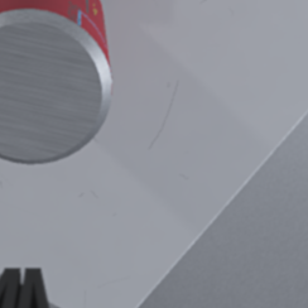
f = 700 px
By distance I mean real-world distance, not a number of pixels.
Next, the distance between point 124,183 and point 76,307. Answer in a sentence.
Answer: The real-world distance between point 124,183 and point 76,307 is approximately 0.097 m.
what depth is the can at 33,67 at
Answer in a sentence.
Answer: The range from the camera to the can at 33,67 is 0.269 m.
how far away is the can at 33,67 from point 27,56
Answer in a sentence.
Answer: From point 27,56 to the can at 33,67 it is 0.005 m.
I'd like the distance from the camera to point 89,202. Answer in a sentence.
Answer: From the viewpoint of this photo, point 89,202 is 0.435 m away.
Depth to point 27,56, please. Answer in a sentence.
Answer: The picture puts point 27,56 at a depth of 0.267 m.
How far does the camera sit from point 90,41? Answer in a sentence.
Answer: As far as I can tell, point 90,41 is 0.270 m from the camera.
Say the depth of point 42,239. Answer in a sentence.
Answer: Seen from the camera, point 42,239 lies at a depth of 0.443 m.
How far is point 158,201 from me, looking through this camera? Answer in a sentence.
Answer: In this image, the depth of point 158,201 is roughly 0.439 m.
